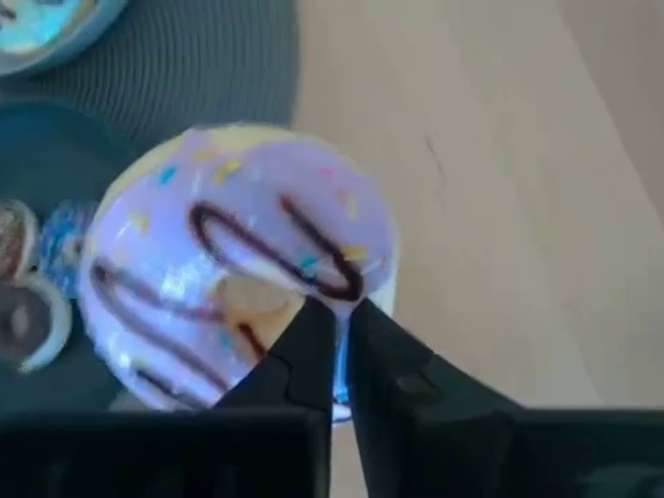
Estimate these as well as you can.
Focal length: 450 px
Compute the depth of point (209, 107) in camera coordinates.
~23.7cm
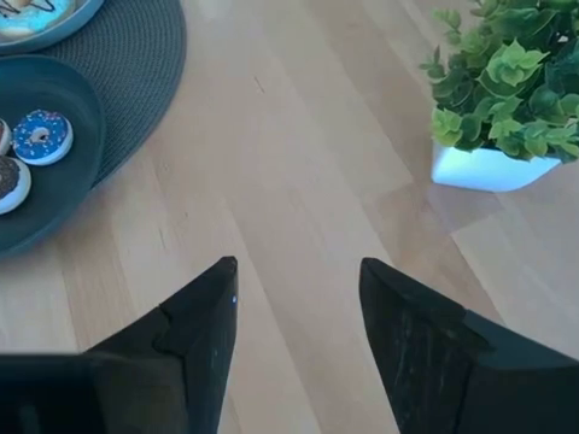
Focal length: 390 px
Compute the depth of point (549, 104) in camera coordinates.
~19.2cm
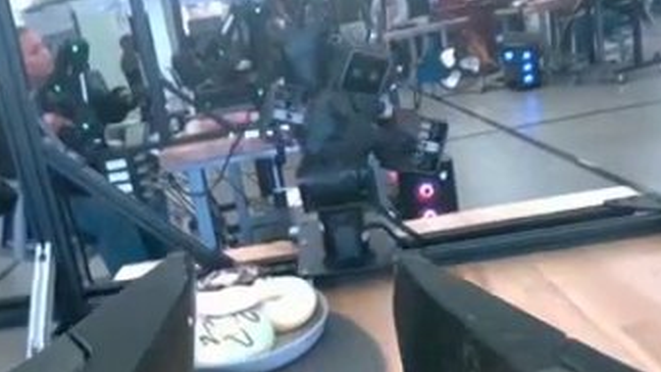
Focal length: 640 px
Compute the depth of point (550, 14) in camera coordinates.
~482.6cm
